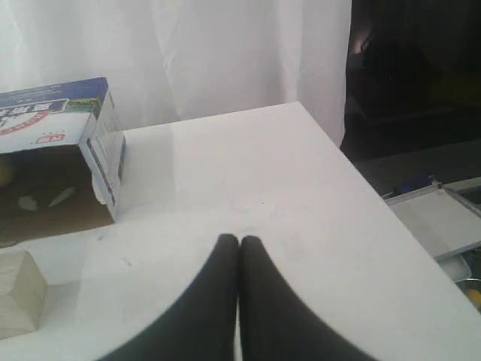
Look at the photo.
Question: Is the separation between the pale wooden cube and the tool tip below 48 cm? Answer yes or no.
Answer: yes

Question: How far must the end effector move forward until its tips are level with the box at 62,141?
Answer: ~33.1 cm

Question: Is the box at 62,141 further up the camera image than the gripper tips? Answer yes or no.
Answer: yes

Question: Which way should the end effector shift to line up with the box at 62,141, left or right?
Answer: left

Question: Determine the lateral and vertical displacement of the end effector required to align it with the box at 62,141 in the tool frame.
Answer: left: 20.8 cm, down: 5.8 cm

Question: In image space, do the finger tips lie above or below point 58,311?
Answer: above

